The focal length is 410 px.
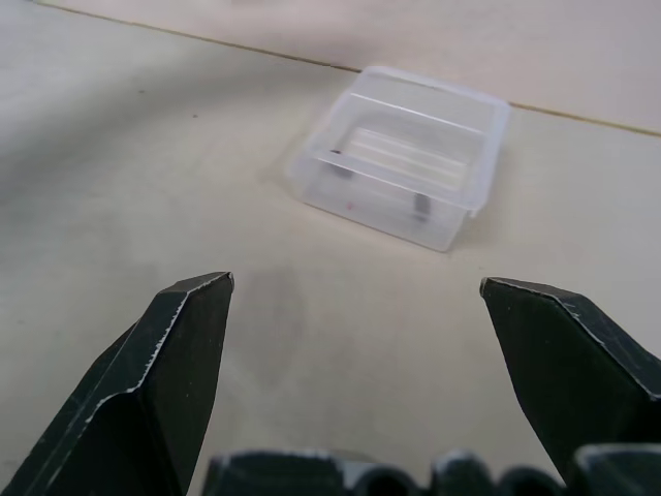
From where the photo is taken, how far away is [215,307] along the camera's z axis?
0.295 feet

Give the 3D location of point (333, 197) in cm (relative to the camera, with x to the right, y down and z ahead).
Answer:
(0.8, -2.9, 24.7)

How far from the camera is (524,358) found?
8.4cm

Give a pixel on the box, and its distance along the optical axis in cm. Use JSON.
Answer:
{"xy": [403, 155], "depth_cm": 27.2}

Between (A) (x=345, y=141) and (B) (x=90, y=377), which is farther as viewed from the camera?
(A) (x=345, y=141)

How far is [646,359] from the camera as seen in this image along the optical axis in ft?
0.20

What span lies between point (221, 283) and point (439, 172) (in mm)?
204

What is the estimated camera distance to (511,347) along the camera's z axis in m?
0.09

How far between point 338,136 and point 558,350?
228 millimetres

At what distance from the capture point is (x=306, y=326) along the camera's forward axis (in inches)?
7.59

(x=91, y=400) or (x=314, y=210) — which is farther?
(x=314, y=210)

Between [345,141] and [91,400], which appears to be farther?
[345,141]

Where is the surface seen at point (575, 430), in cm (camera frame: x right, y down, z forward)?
(4.4, 3.2, 6.9)

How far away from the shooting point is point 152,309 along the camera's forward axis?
0.07m

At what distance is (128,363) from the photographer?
2.39 inches

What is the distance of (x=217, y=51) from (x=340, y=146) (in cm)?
15.5

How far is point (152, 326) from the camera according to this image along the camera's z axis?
0.07 metres

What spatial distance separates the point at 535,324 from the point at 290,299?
0.447 feet
